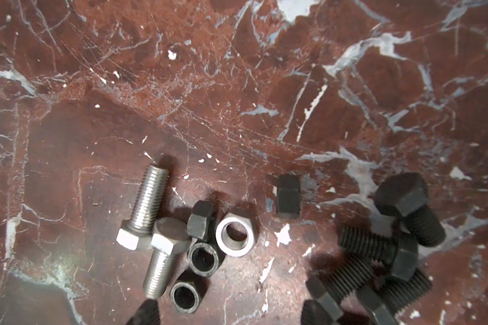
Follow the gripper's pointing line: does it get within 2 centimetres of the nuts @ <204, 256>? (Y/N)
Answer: N
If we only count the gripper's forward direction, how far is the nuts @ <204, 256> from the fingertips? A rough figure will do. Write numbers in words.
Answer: Six centimetres
